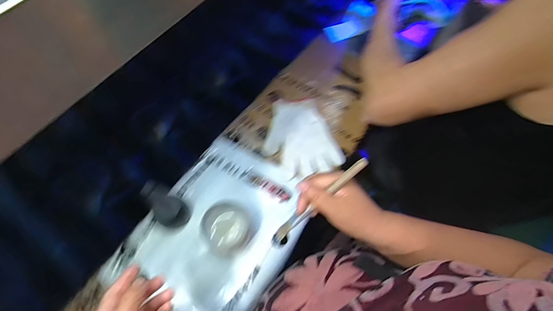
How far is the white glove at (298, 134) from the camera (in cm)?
63.0
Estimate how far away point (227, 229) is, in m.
0.495
